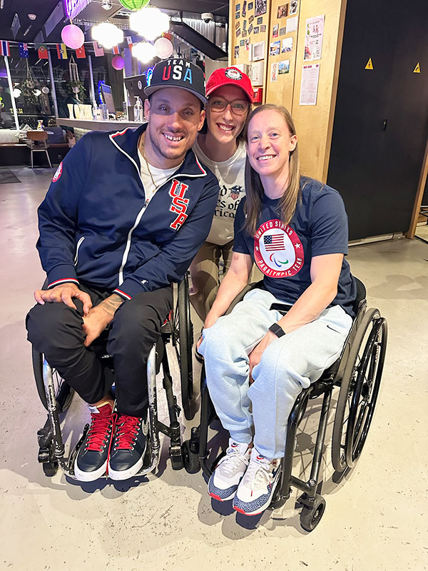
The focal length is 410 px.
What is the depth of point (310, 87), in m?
3.223
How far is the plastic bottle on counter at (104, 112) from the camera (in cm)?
598.8
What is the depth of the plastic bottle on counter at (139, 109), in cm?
501.2
